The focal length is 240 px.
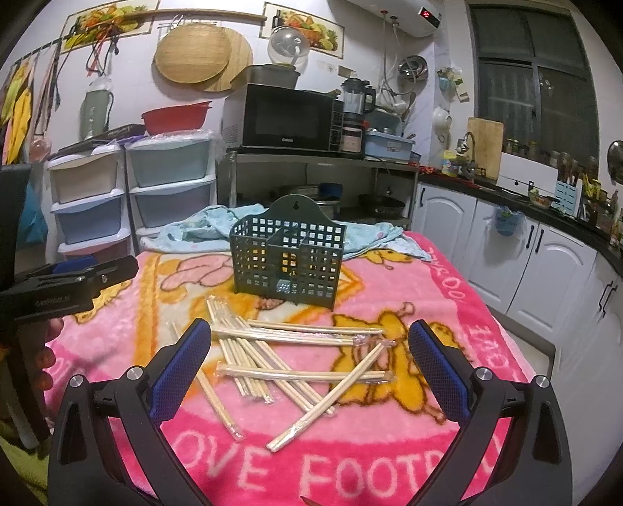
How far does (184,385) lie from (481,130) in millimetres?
2106

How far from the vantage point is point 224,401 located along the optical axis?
212mm

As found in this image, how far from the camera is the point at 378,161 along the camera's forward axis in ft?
4.144

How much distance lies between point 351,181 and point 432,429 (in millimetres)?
1586

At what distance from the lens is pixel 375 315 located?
369 millimetres

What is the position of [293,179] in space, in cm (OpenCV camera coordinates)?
(-10.4, -42.9, 136.4)

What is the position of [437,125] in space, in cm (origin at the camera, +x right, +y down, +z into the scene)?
(95.8, -97.2, 148.3)

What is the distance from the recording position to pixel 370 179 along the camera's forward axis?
1700mm

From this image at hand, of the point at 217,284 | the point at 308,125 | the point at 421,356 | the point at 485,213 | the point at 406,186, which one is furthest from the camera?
the point at 406,186

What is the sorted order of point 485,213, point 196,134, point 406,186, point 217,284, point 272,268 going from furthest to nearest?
point 406,186 > point 485,213 > point 196,134 > point 217,284 > point 272,268

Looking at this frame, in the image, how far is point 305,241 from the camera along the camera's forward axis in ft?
1.299

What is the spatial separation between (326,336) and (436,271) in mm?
331

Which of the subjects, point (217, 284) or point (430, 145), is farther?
point (430, 145)

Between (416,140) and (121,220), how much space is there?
6.354 feet

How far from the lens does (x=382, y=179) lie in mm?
1668

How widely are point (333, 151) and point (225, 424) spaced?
107.1 cm

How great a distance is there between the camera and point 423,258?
587mm

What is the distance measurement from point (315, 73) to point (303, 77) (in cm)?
9.1

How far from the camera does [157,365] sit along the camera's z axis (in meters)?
0.068

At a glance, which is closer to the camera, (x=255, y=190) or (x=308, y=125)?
(x=308, y=125)

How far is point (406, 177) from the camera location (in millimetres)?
1475

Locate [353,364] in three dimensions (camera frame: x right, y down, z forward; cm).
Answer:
(5.3, 14.0, 27.9)

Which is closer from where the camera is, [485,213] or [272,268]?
[272,268]
